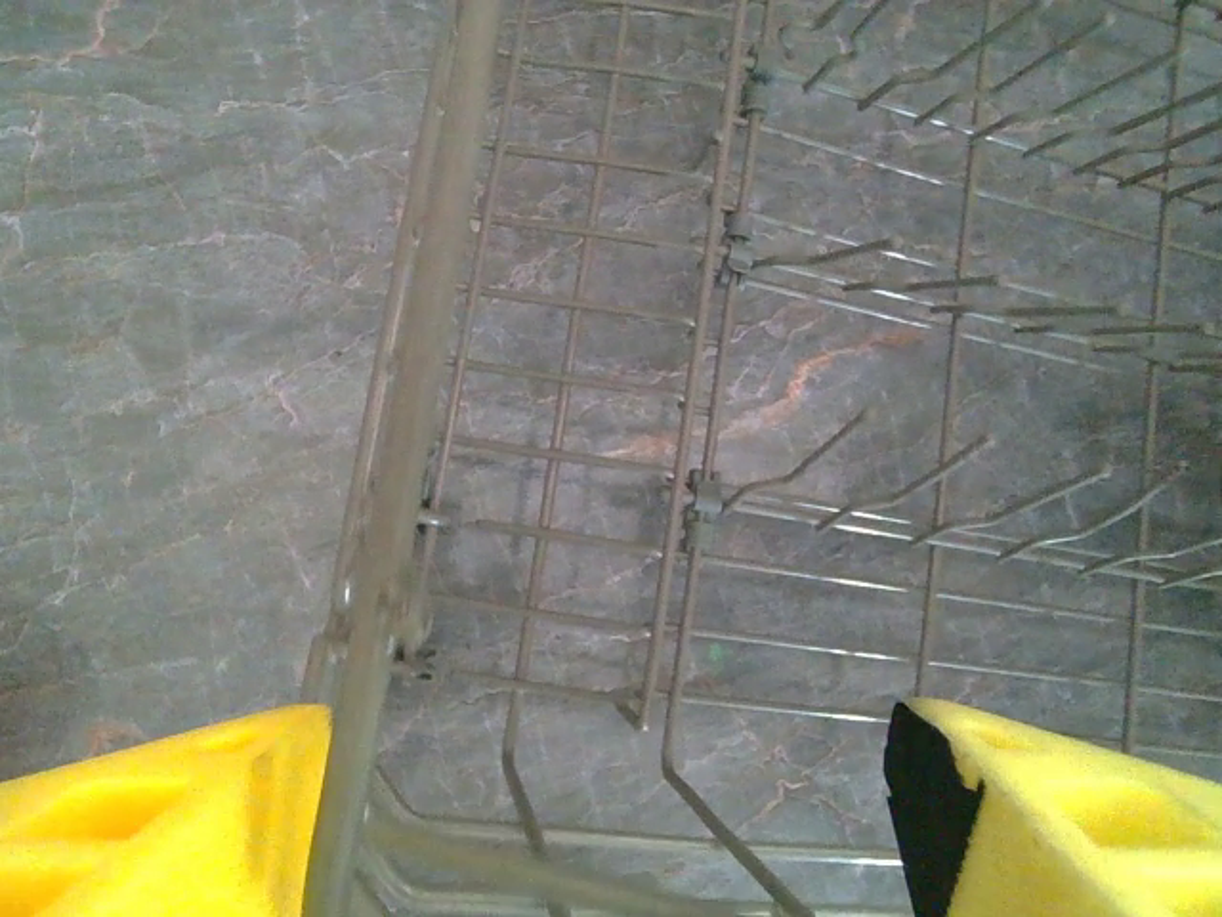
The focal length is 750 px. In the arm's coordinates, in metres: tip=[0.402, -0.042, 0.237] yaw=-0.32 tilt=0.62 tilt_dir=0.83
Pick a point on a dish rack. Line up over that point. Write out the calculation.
Dish rack: at (791, 411)
Going straight down, the gripper lands at: (467, 606)
Offset right in the picture ≈ 0.148 m
Offset up in the picture ≈ 0.084 m
Picture right, in the arm's axes = (cos(yaw), sin(yaw)) = (cos(-0.32), sin(-0.32)) = (0.949, -0.315)
Picture up, in the arm's axes = (-sin(yaw), cos(yaw)) = (0.315, 0.949)
Move = offset right × picture right + offset up × picture up = 0.148 × (0.949, -0.315) + 0.084 × (0.315, 0.949) = (0.167, 0.033) m
Target = tip + move = (0.402, -0.042) + (0.167, 0.033) = (0.569, -0.009) m
Distance to move = √(0.167² + 0.033²) = 0.170 m
Already lined up (within 0.02 m)? 0.170 ≥ 0.02, so no
